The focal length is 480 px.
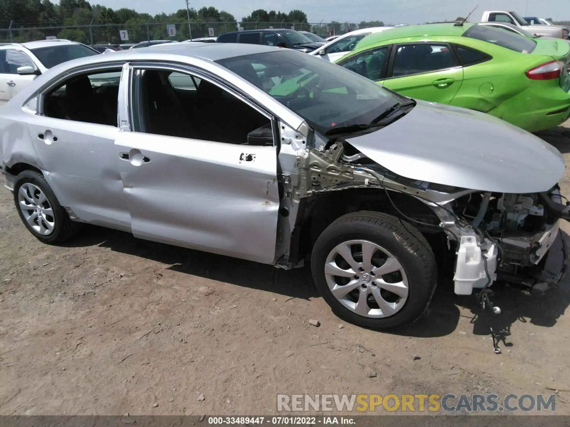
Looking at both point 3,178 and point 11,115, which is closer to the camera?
point 11,115

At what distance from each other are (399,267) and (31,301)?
9.51 ft

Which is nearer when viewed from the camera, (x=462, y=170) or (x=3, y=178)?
(x=462, y=170)

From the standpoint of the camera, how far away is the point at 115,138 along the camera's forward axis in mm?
3691

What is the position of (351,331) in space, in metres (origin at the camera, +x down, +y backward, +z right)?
(0.78, -3.15, 0.44)

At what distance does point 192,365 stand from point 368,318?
1150 mm

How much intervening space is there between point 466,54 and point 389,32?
1.30m

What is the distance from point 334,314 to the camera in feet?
10.9

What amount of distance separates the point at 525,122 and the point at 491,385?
13.4 ft

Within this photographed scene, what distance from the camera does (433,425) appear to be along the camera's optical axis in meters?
2.40

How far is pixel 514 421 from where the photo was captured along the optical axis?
241 centimetres

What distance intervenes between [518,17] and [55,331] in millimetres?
20291

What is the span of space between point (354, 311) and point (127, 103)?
230cm

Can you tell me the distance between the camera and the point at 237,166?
10.4 feet

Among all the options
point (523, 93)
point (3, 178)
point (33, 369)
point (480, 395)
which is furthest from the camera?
point (3, 178)

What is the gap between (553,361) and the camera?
2.76 m

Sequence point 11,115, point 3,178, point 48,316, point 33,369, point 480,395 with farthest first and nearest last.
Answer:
point 3,178 > point 11,115 > point 48,316 > point 33,369 > point 480,395

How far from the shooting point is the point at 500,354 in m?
2.84

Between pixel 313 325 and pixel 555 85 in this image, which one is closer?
pixel 313 325

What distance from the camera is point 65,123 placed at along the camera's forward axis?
4.07 m

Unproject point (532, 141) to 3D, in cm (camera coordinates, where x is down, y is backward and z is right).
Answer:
(-51, -336, 175)

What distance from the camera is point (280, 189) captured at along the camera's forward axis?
3.10 metres

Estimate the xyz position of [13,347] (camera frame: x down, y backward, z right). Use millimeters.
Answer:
(914, -3252, -1858)
